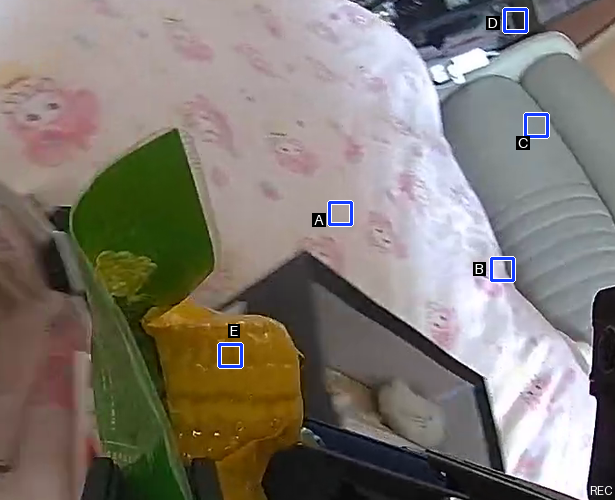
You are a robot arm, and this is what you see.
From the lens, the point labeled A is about 0.72 meters away.
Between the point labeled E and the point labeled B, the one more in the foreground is the point labeled E.
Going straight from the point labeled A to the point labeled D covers 2.12 meters.
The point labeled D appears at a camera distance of 2.31 meters.
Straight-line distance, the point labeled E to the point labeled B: 0.97 meters.
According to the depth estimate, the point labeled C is 1.45 meters from the camera.
